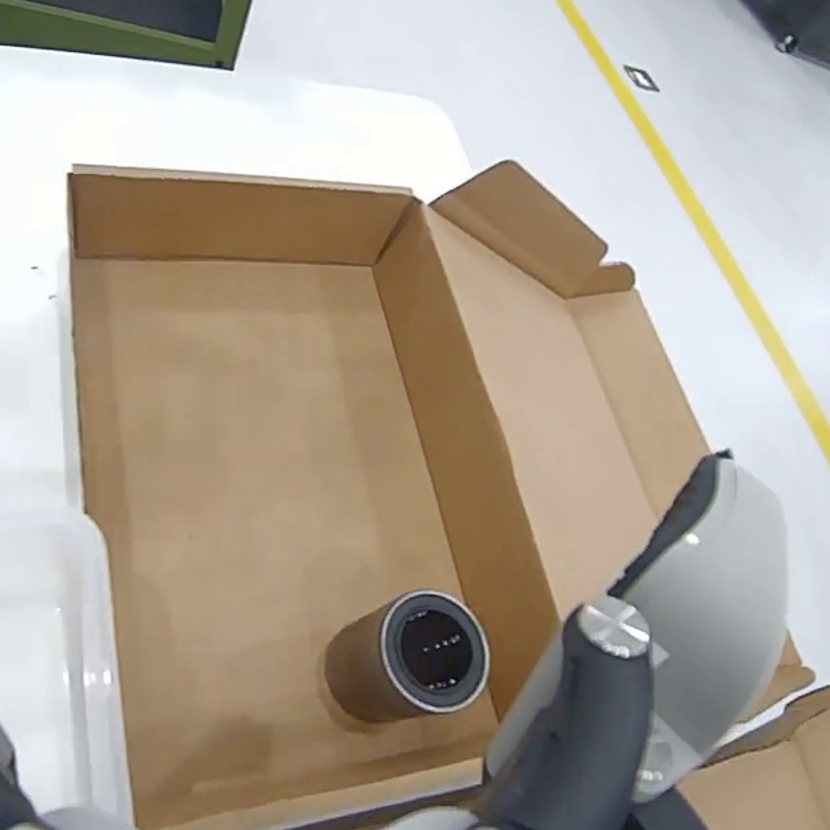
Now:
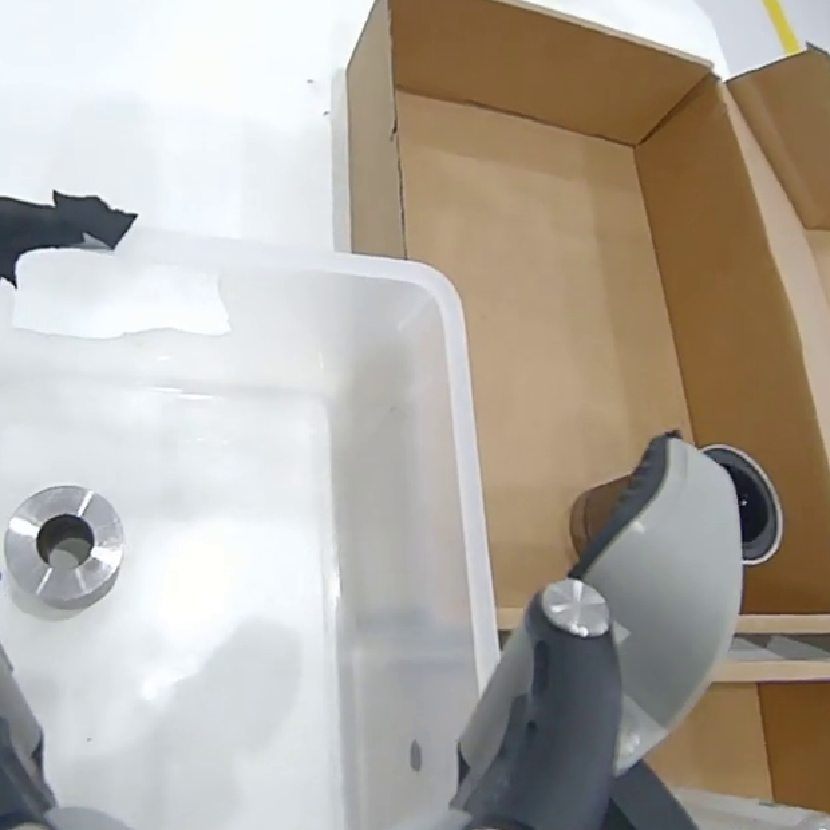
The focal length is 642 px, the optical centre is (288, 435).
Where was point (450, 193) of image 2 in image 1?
[181, 354]
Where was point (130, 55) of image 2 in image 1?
out of view
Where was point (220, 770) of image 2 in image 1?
out of view
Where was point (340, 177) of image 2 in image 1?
[65, 361]
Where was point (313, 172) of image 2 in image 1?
[38, 360]
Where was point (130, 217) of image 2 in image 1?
out of view
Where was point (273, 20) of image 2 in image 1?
out of view
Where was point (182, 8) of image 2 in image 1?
out of view
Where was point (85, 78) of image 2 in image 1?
out of view
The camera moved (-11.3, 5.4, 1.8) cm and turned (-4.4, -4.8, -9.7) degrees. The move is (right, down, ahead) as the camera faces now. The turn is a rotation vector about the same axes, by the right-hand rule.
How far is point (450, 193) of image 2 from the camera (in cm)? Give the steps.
Match in image 1: (181, 354)
Lens distortion: small
Without the rotation = (181, 354) rotated by (4.4, 4.8, 9.7) degrees = (254, 292)
Parallax in x = 254 - 450 = -196 px
Pixels from centre = 254 - 288 = -34 px
Depth = (focal length * move right - pixels from centre * move ahead) / parallax = (642 * (-11.3) - (-34) * 1.8) / (-196) = (-7254.6 - (-61.2)) / (-196) = -7193.4 / (-196) = 36.7 cm
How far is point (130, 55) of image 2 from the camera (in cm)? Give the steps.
Match in image 1: out of view, so can't triangulate
Estimated depth ~ 34.1 cm
